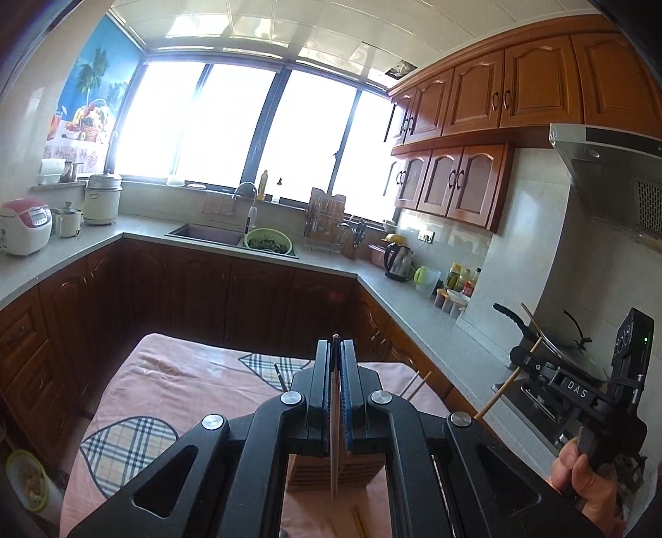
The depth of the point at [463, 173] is 111.8 cm.
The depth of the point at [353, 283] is 153.1 cm.
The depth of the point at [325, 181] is 198.7 cm.
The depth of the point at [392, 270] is 165.3 cm.
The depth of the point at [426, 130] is 127.0 cm.
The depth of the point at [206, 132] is 158.9 cm.
